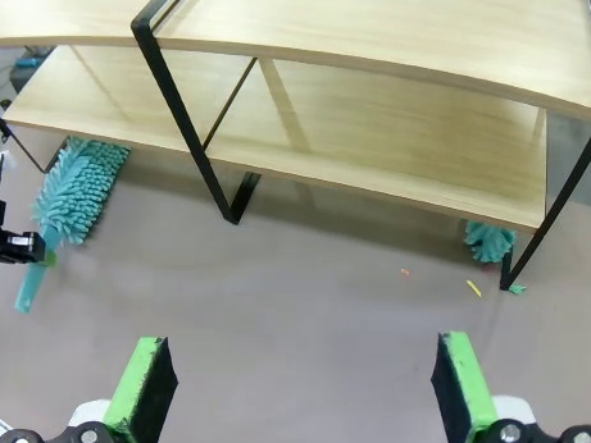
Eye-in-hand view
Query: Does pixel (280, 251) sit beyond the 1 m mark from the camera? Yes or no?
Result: No
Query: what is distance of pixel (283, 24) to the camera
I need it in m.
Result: Roughly 0.375 m
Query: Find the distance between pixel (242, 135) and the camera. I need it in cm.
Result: Roughly 55.8 cm
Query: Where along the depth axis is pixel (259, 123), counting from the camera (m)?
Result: Roughly 0.564 m
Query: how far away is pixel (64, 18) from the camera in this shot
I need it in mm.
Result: Roughly 450 mm
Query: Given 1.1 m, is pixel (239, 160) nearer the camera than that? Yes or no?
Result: Yes
